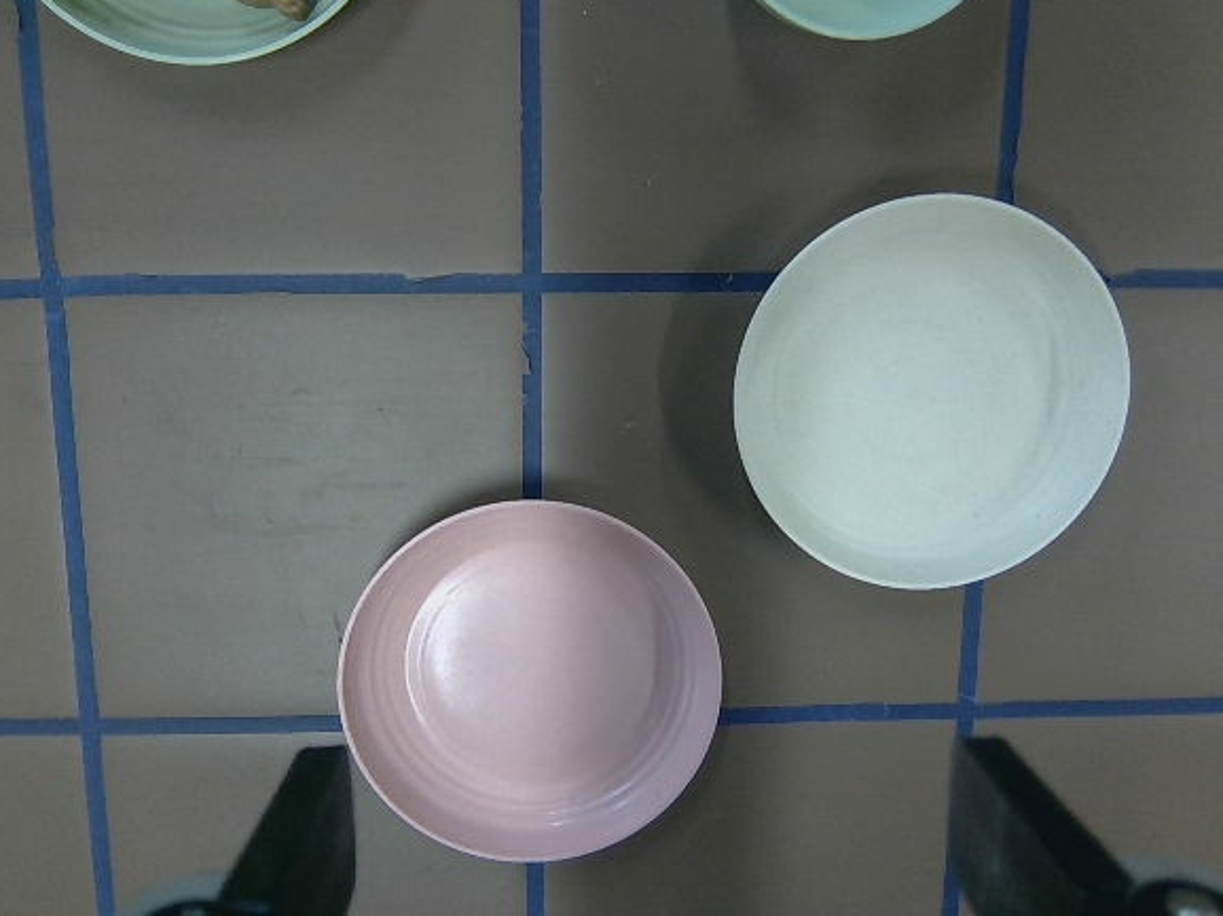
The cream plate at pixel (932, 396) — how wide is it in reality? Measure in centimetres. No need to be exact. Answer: 20 cm
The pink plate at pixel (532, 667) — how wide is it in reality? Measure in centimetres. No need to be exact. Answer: 20 cm
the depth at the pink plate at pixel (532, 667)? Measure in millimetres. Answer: 538 mm
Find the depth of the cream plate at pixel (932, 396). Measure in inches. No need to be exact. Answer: 20 in
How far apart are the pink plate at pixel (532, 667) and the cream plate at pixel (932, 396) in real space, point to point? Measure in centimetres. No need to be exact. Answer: 26 cm
